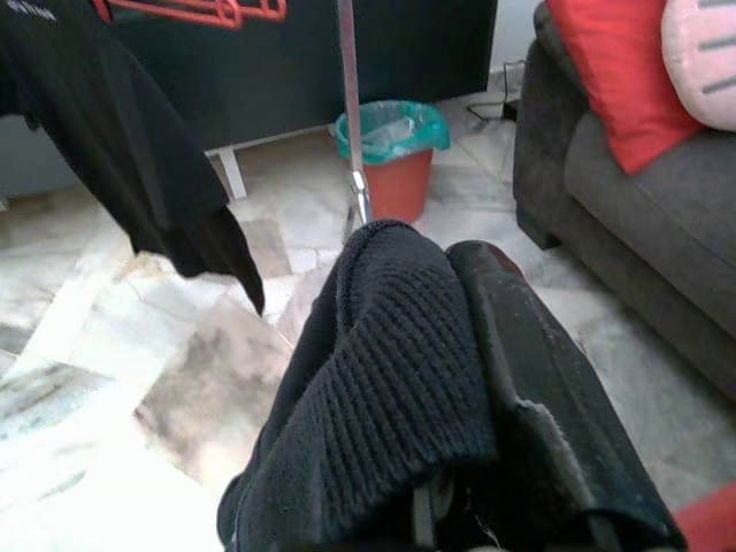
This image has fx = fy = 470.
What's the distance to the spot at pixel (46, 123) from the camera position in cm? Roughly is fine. 70 cm
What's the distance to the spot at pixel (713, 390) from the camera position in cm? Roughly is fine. 89 cm
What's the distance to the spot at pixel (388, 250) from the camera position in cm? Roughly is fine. 8 cm
